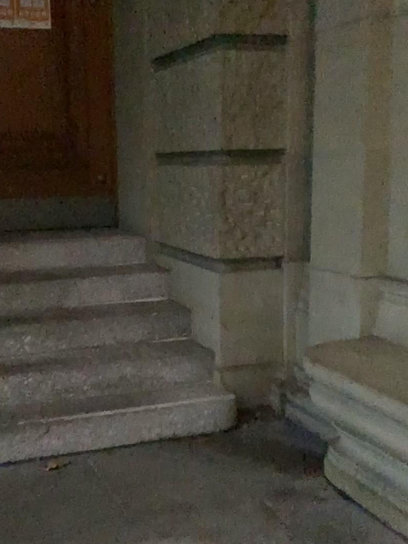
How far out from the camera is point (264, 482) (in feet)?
10.2

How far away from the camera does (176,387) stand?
12.4 ft

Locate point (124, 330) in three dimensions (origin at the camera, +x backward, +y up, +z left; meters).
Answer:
(-4.10, -0.30, 0.41)

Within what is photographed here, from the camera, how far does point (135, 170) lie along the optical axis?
4.99 metres

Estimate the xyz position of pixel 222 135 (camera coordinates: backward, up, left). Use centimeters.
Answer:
(-379, 63, -9)

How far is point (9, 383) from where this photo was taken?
12.0 feet

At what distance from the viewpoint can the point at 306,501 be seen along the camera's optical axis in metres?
2.92

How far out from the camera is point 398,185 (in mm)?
3291

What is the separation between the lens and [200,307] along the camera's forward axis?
4.12 metres

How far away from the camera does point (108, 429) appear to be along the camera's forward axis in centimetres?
349

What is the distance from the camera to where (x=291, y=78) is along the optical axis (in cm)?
383

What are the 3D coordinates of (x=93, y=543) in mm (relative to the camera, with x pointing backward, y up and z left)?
(-2587, -884, 360)

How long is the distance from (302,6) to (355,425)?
6.58 feet

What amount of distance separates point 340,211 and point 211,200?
0.71 meters

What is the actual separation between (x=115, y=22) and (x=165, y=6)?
0.87 meters
